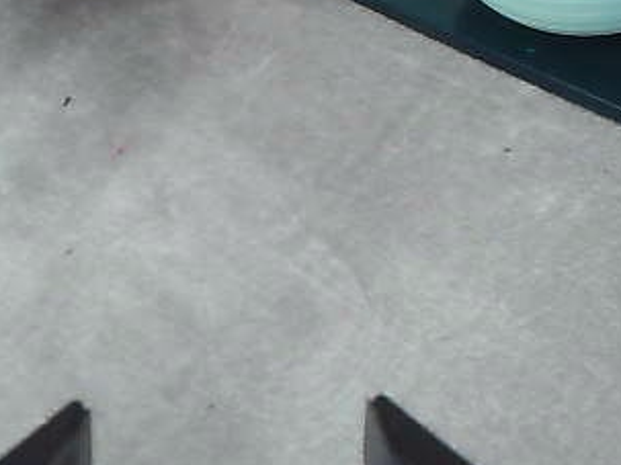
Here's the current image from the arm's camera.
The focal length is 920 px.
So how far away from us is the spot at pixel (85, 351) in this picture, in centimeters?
36.0 centimeters.
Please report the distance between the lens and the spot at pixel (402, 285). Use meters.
0.336 meters.
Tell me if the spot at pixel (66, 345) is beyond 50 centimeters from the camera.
No.
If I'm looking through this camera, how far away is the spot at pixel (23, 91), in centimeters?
42.6 centimeters.
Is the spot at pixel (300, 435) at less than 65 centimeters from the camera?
Yes.
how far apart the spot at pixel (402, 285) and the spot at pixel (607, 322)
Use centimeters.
6.8 centimeters.
